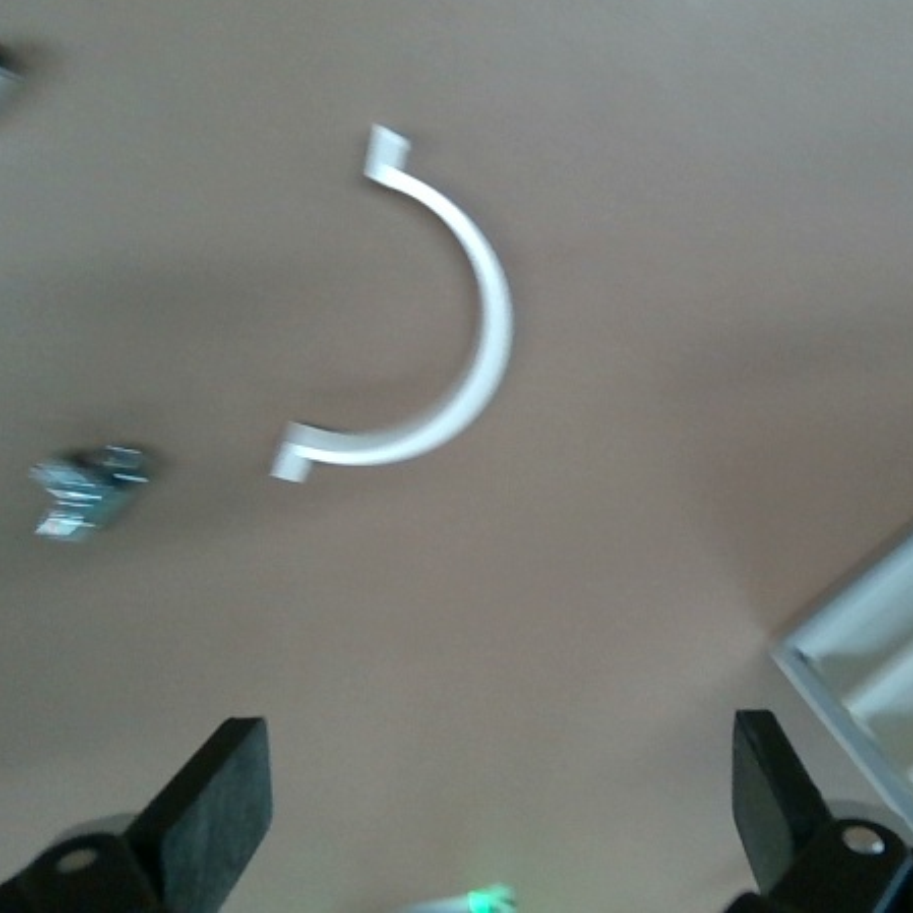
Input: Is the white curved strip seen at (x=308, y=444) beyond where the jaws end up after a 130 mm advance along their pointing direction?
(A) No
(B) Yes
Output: B
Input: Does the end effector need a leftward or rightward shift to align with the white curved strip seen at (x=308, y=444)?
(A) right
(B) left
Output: B
